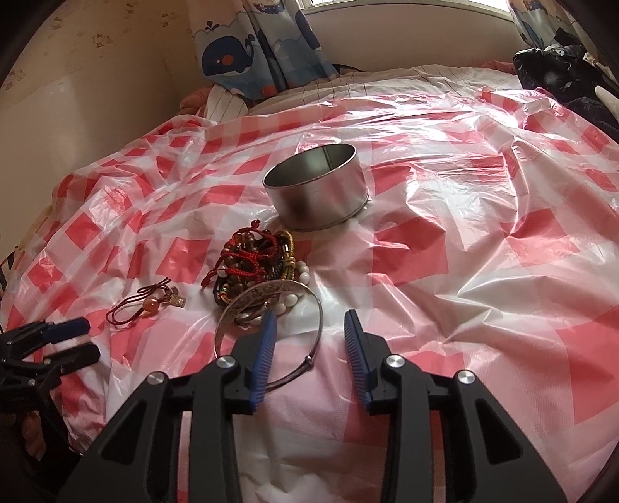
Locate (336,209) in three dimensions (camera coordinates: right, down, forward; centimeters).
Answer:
(2.2, -4.5, 20.8)

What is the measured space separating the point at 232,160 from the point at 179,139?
299 mm

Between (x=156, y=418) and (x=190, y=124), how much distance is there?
30.95 inches

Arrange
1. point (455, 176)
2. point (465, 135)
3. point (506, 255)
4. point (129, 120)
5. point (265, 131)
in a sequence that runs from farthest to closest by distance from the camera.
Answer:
point (129, 120)
point (265, 131)
point (465, 135)
point (455, 176)
point (506, 255)

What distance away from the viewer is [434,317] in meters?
0.123

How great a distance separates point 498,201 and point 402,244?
0.102 m

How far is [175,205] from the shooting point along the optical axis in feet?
1.114

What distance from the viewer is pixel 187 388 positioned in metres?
0.067

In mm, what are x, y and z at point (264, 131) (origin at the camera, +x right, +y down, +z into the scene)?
(-118, -330, 540)

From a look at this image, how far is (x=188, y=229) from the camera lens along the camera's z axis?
26.0cm

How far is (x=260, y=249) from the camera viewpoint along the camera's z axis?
0.201 metres

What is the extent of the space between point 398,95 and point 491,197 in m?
0.487

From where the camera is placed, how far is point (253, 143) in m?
0.501

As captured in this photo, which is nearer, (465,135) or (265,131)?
(465,135)

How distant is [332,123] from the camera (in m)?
0.433

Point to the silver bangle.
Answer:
(309, 362)

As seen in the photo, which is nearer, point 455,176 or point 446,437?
point 446,437

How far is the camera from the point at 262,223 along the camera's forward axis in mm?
251
